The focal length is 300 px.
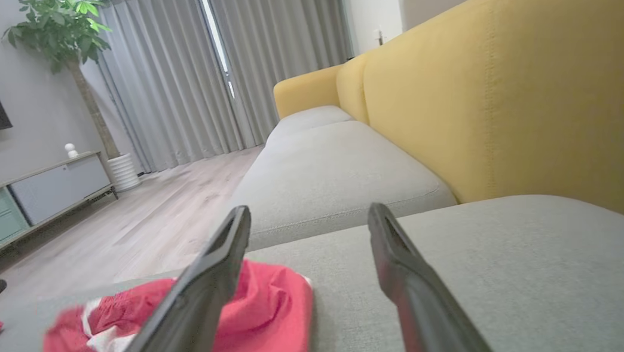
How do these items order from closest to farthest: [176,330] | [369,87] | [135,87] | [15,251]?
1. [176,330]
2. [369,87]
3. [15,251]
4. [135,87]

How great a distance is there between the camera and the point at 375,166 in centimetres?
75.1

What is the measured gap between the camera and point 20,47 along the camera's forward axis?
8.016 feet

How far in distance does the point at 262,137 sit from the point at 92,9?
206.7 cm

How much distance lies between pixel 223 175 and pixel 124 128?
6.263 feet

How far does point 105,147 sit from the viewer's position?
2990 millimetres

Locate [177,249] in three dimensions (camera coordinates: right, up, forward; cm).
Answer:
(-65.2, -35.8, 139.3)

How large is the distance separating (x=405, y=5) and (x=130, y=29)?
319.9 cm

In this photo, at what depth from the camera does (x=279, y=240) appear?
1.946 feet

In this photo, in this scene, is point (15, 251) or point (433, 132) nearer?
point (433, 132)

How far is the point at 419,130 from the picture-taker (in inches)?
31.38

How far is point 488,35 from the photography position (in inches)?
19.48

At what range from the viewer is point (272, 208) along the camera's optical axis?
65.3cm

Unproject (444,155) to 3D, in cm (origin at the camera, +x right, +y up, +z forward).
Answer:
(29.6, 4.4, 66.4)

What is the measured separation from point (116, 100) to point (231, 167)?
1940 mm

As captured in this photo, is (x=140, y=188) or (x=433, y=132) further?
(x=140, y=188)

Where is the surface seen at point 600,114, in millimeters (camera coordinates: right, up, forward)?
(491, 105, 497)

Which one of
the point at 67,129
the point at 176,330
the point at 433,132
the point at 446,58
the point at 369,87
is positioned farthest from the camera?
the point at 67,129

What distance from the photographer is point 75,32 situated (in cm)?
261.9

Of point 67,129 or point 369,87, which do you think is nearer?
point 369,87

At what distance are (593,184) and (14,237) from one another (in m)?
2.750

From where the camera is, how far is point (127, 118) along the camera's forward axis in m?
3.598

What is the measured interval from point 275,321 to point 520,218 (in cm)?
33.3
